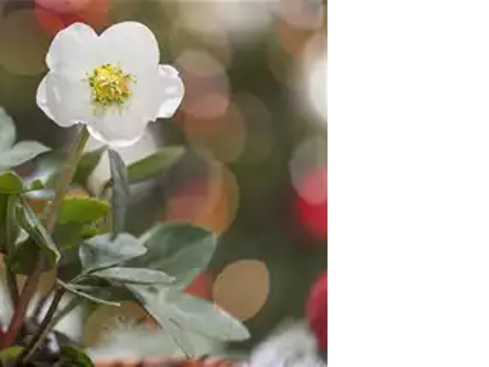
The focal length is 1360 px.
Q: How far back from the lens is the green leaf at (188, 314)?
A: Around 69 cm.
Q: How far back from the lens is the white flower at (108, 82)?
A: Around 65 cm.
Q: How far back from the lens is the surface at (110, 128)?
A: Around 65 cm.
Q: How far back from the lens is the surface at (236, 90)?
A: Around 89 cm.
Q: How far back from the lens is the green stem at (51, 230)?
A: Around 69 cm.
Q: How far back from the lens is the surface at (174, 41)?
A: Around 87 cm.
